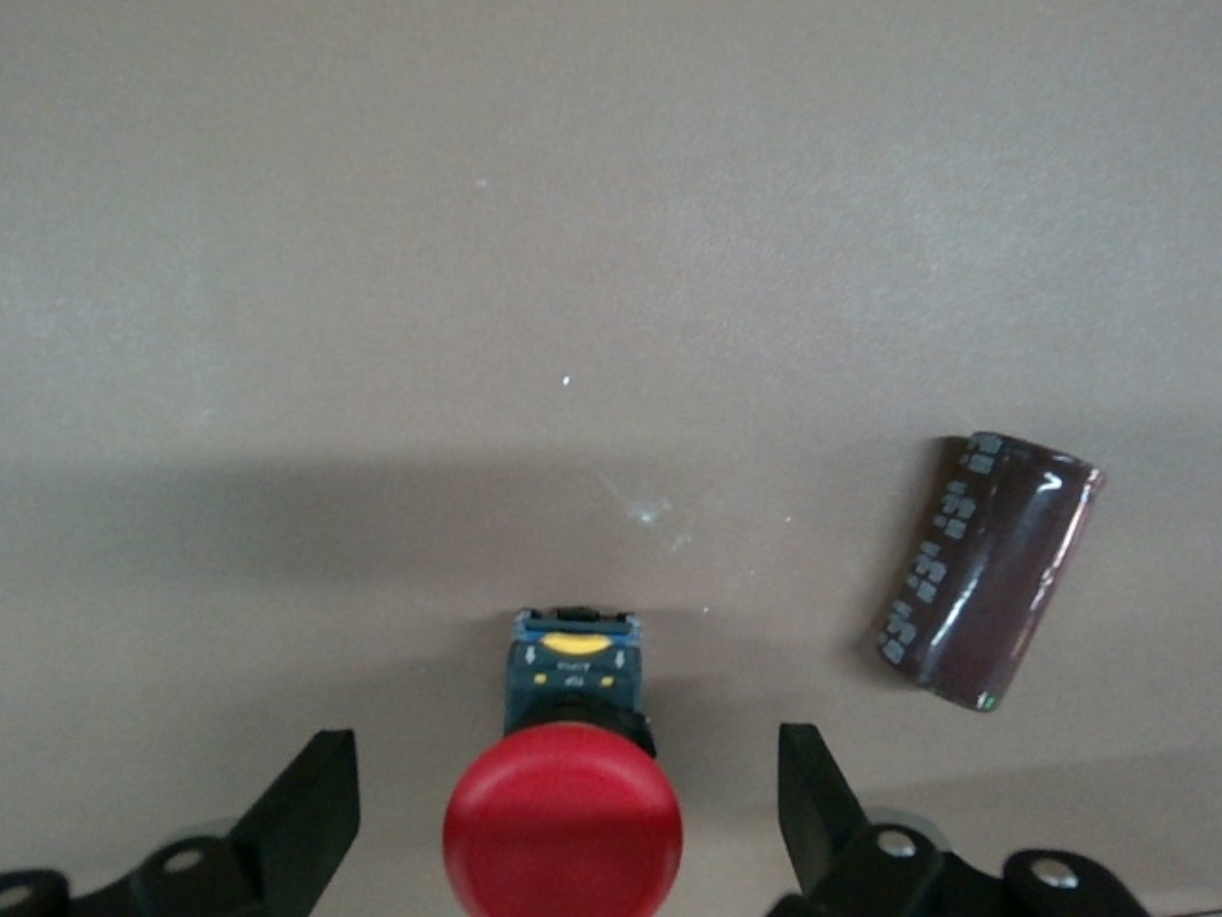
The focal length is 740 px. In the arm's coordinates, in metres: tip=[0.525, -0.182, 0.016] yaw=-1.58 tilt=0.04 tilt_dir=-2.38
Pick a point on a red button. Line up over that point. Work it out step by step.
Red button: pixel (564, 837)
Spot straight below the gripper: (570, 746)
Offset right in the picture: about 0.001 m
Offset up in the picture: about 0.010 m, ignoring height (the point only appears below the landing spot because of the viewpoint)
Picture right, in the arm's axes = (cos(yaw), sin(yaw)) = (cos(-1.58), sin(-1.58)) = (-0.009, -1.000)
Picture up, in the arm's axes = (-sin(yaw), cos(yaw)) = (1.000, -0.009)
Move = offset right * picture right + offset up * picture up = 0.001 * (-0.009, -1.000) + 0.010 * (1.000, -0.009) = (0.010, -0.001) m
New position = tip + move = (0.525, -0.182) + (0.010, -0.001) = (0.535, -0.183) m
Distance to move = sqrt(0.010^2 + (-0.001)^2) = 0.010 m
Lined up before moving (within 0.02 m)? 0.010 < 0.02, so yes
